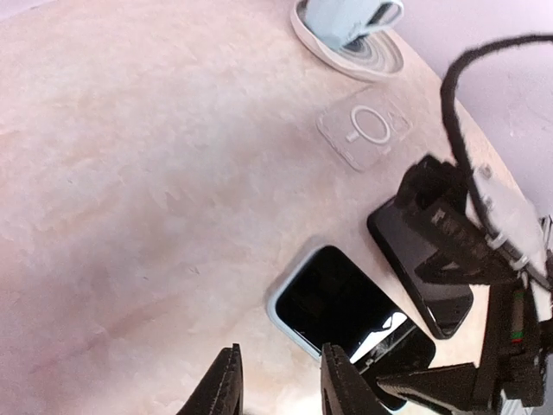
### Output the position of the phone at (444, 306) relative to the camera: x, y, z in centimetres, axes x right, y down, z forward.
[16.6, 9.7, 26.1]

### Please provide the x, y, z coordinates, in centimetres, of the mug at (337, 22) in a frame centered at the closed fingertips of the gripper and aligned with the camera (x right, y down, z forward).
[7.1, -27.3, 22.0]

